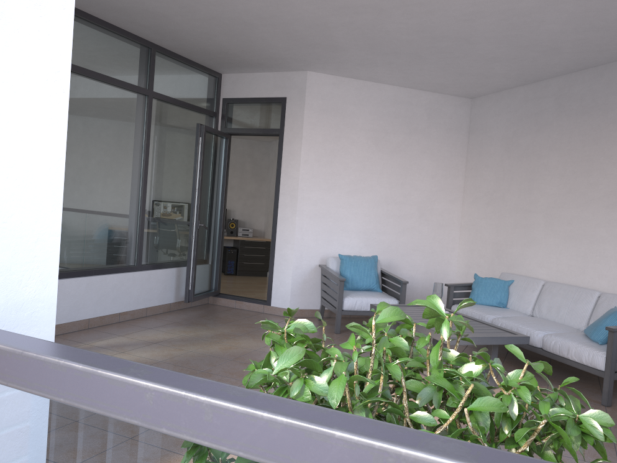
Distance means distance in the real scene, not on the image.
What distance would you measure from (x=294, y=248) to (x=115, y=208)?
2.06 meters

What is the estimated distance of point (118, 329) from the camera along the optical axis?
5330 mm

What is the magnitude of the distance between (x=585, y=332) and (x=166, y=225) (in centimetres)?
434

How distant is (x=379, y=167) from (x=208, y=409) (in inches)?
253

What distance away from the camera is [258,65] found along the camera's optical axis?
20.8 feet

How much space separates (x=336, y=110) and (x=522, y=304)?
9.91 feet

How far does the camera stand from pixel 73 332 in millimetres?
5056

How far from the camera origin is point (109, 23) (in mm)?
5189

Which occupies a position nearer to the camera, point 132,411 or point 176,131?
point 132,411

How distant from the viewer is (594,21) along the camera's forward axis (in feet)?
13.8

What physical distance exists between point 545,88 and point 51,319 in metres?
6.00

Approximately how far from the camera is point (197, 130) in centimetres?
616

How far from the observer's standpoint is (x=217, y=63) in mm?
6408

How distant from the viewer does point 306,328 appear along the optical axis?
1028 mm

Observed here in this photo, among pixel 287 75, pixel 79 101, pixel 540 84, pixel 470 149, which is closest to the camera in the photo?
pixel 79 101

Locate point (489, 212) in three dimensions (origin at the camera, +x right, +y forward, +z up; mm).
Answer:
(2212, 6741, 228)

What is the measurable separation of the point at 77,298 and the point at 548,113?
16.9ft

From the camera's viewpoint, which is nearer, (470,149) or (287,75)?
(287,75)

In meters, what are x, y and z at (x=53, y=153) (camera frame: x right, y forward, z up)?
(-0.52, 1.12, 0.16)

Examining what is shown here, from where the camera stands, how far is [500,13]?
4.20 metres

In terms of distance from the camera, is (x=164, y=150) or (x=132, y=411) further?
(x=164, y=150)

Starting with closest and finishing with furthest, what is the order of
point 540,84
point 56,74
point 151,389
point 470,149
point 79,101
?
1. point 151,389
2. point 56,74
3. point 79,101
4. point 540,84
5. point 470,149

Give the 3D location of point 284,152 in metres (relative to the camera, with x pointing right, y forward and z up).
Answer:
(-0.29, 6.55, 0.94)
